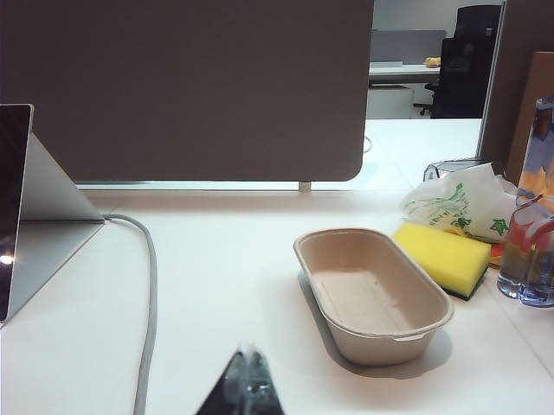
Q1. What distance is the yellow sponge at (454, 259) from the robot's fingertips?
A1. 368mm

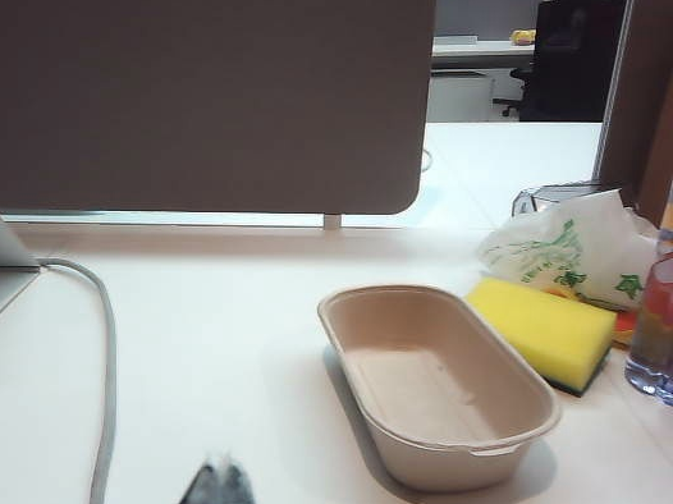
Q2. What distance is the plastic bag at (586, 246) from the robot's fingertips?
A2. 448mm

